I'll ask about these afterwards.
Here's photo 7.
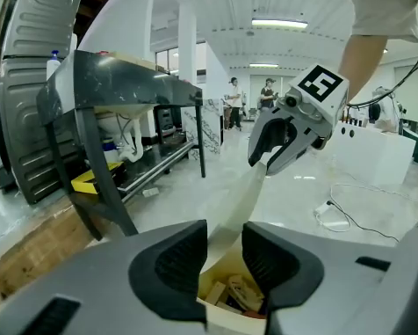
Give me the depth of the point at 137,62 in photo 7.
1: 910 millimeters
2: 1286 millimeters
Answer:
1: 910 millimeters
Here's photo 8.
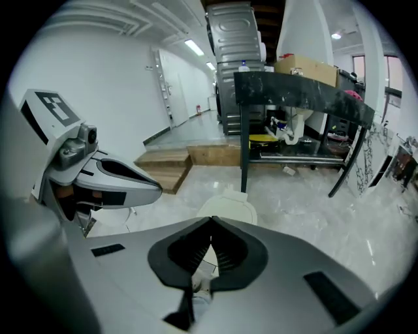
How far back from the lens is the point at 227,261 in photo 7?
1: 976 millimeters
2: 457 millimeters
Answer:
2: 457 millimeters
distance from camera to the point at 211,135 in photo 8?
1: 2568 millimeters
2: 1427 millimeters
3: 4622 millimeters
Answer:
2: 1427 millimeters
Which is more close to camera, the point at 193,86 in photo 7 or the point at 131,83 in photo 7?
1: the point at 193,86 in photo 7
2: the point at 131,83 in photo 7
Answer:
2: the point at 131,83 in photo 7
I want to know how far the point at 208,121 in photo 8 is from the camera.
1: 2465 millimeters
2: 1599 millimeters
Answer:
1: 2465 millimeters
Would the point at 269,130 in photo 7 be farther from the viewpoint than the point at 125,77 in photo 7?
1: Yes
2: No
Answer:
2: No
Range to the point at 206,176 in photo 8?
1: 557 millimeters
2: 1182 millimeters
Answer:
2: 1182 millimeters
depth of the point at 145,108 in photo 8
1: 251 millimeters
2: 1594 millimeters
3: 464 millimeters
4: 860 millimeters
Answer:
2: 1594 millimeters
